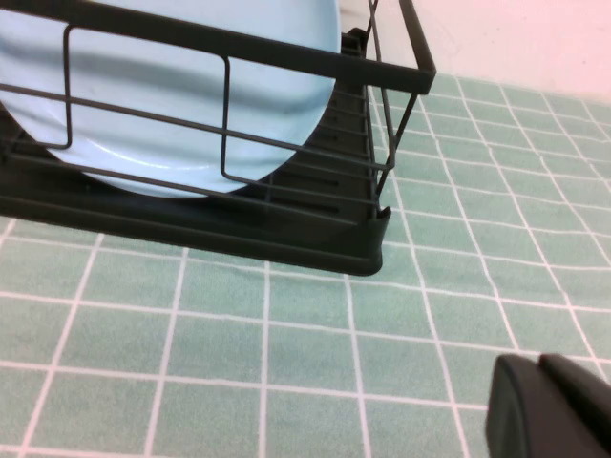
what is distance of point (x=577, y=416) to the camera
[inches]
3.5 inches

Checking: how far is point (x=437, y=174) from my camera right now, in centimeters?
45.6 centimeters

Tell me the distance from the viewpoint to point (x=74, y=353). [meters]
0.277 meters

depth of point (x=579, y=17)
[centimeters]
53.5 centimeters

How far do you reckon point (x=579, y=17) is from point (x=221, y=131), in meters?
0.400 meters

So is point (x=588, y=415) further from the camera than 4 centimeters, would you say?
yep

